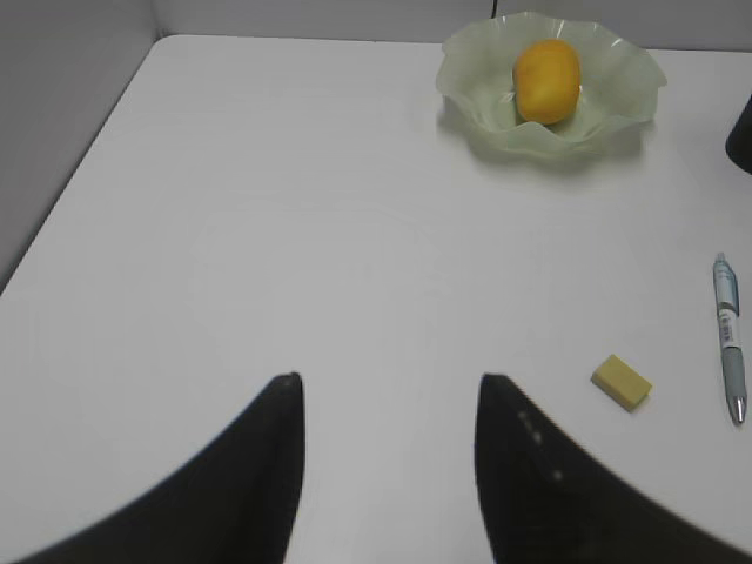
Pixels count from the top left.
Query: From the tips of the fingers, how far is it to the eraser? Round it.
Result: 31cm.
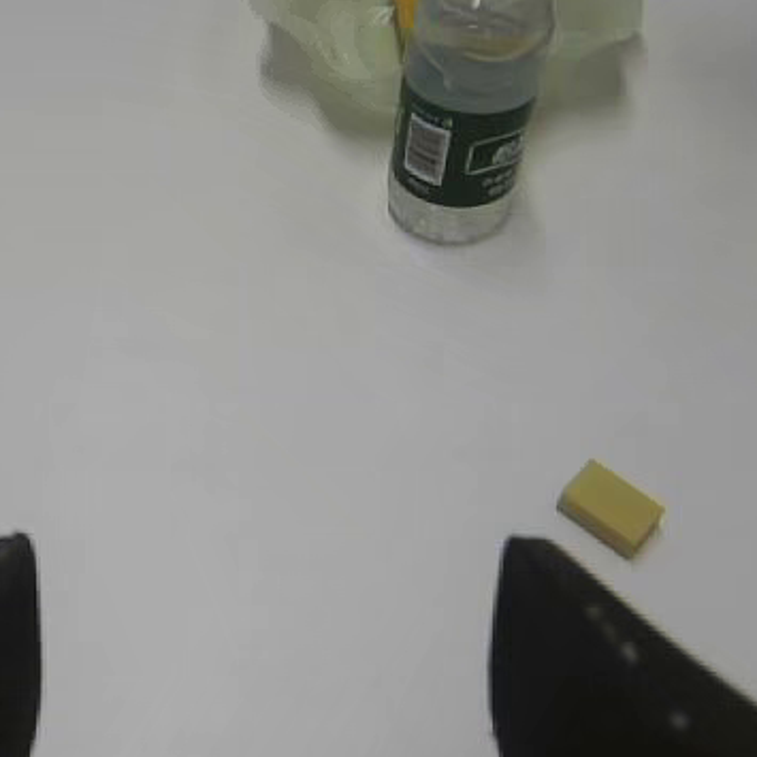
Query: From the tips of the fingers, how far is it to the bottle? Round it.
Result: 34cm.
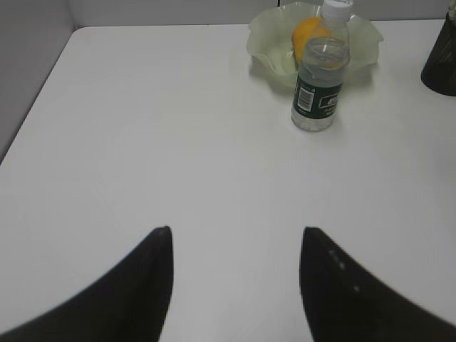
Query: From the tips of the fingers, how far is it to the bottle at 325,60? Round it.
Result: 34cm.
